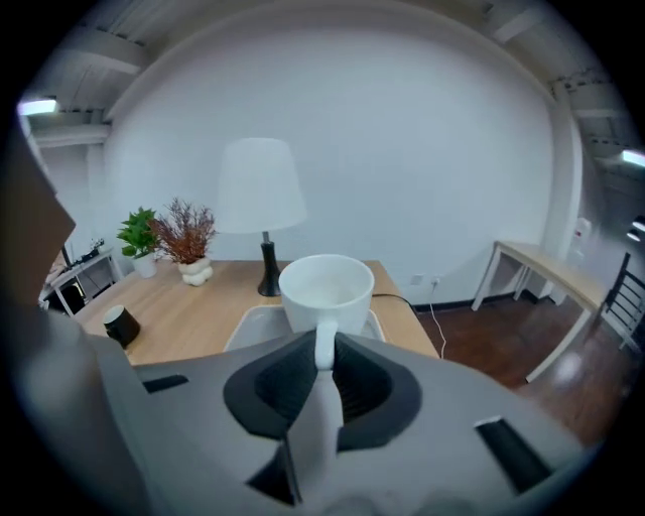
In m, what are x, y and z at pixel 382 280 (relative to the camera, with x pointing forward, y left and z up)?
(0.423, -0.173, -0.072)

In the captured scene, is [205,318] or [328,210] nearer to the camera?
[205,318]

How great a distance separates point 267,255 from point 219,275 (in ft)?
0.86

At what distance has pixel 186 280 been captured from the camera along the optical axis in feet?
1.34

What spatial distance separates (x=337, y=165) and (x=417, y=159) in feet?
1.64

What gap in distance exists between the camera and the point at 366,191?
86.7cm

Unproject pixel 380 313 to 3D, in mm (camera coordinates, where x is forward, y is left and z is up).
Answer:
(315, -128, -129)

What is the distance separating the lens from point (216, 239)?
106.0 centimetres

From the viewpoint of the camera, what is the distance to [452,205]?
2.680 ft

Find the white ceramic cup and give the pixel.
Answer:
(326, 286)

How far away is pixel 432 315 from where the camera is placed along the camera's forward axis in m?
1.13

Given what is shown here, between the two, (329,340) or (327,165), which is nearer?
(329,340)

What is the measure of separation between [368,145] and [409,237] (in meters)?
0.64

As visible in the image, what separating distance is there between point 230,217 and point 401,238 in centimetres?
99.8

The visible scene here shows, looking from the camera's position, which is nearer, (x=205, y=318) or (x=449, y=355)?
(x=205, y=318)

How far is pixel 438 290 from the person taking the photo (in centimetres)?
109.1

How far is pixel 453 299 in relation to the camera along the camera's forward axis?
1119mm

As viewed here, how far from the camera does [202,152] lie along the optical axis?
0.85 meters
